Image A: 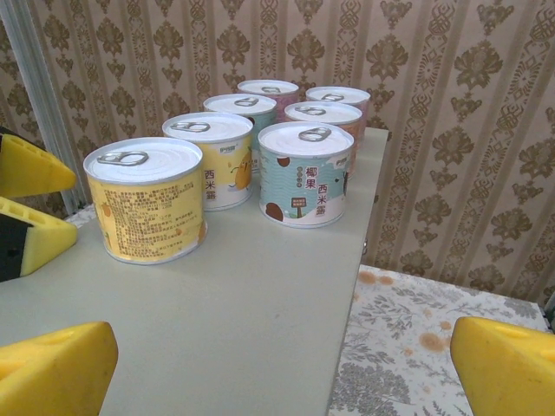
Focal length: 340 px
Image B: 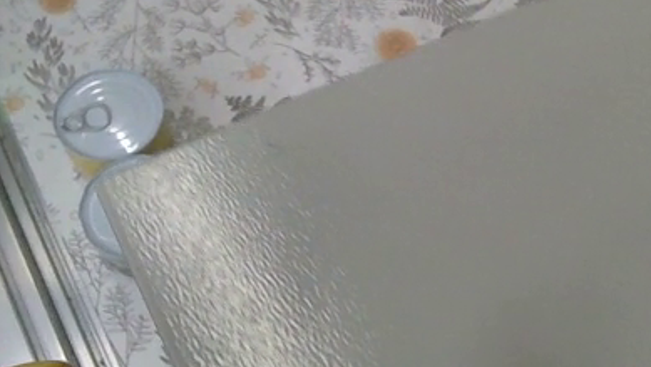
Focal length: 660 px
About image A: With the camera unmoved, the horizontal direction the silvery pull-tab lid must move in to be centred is right.
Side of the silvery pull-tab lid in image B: left.
